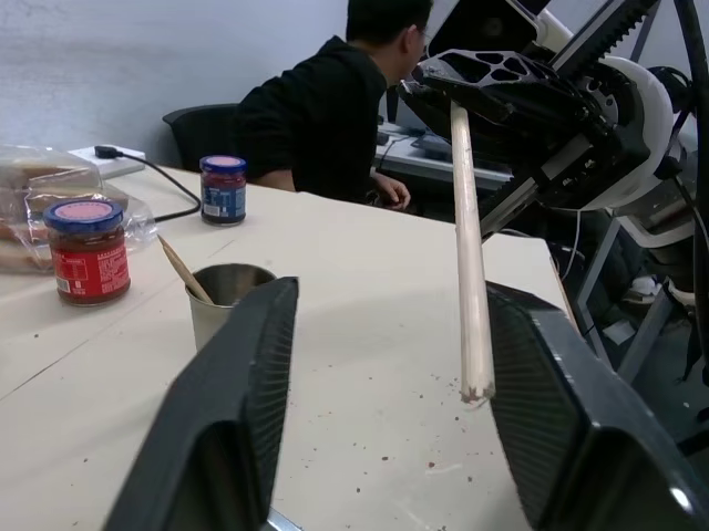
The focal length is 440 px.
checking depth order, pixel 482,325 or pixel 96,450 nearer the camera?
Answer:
pixel 482,325
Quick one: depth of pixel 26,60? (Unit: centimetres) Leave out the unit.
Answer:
63.7
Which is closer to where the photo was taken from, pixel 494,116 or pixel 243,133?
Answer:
pixel 494,116
